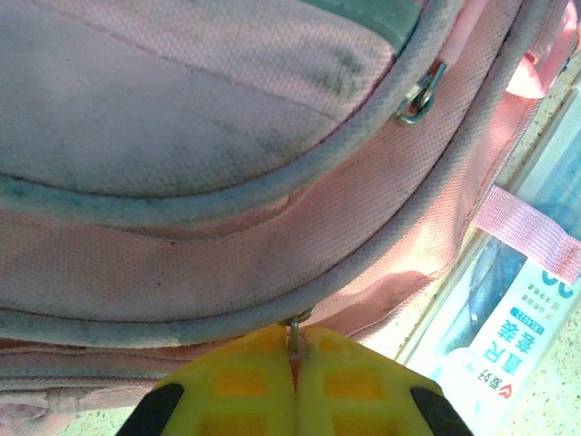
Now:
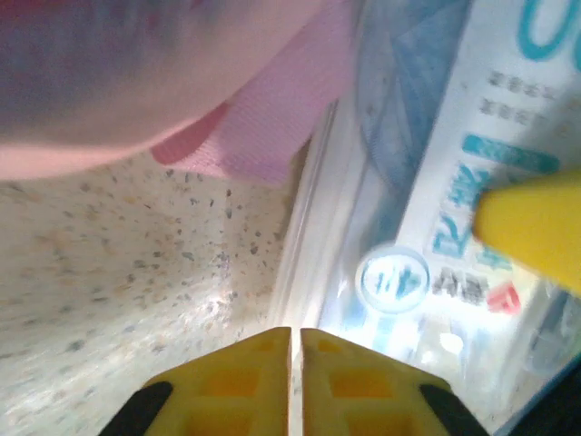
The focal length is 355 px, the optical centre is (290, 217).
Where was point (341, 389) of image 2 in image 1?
on the gripper
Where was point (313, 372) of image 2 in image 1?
on the gripper
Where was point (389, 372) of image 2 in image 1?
on the gripper
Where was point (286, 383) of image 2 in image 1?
on the gripper
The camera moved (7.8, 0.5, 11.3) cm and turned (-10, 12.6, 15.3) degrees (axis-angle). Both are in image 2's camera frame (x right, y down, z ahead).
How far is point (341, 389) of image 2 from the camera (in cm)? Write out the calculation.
In image 1: it moves with the camera, so can't triangulate
Depth: about 7.1 cm
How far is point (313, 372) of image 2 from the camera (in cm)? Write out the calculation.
In image 1: it moves with the camera, so can't triangulate
Depth: about 6.7 cm
